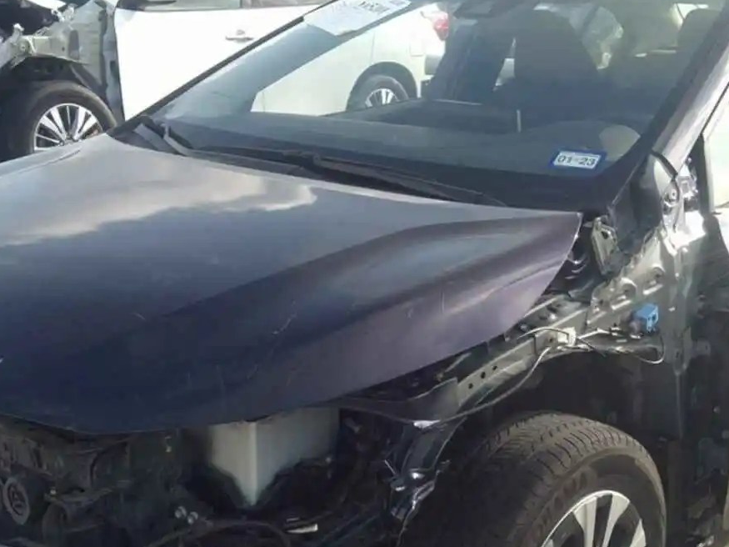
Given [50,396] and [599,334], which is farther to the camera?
[599,334]

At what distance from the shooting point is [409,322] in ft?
7.76

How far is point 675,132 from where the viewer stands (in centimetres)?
300

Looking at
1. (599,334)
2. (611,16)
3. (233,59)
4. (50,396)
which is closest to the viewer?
(50,396)

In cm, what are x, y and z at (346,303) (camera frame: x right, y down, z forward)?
(-4, 6, 238)

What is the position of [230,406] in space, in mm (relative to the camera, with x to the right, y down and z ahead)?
(-238, 236, 2161)

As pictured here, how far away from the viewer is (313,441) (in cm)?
243

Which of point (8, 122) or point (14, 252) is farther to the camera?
point (8, 122)

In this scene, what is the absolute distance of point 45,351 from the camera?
7.56 feet

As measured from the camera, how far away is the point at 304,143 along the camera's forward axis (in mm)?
3387

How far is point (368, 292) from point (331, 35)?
1810mm

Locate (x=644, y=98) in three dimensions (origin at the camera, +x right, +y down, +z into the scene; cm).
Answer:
(71, -44, 314)

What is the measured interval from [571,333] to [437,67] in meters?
1.42

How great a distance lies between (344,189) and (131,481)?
101 centimetres

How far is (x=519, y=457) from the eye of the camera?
98.2 inches

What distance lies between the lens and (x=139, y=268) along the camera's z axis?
2.57 meters

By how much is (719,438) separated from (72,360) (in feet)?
5.35

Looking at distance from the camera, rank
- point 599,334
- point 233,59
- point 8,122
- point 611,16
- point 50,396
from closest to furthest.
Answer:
point 50,396
point 599,334
point 611,16
point 233,59
point 8,122

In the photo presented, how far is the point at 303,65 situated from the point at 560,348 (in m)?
1.67

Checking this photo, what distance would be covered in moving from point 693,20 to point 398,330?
1521 mm

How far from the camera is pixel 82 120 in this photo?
8.63 meters

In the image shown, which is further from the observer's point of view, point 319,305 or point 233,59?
point 233,59

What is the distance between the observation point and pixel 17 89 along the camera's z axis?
844cm
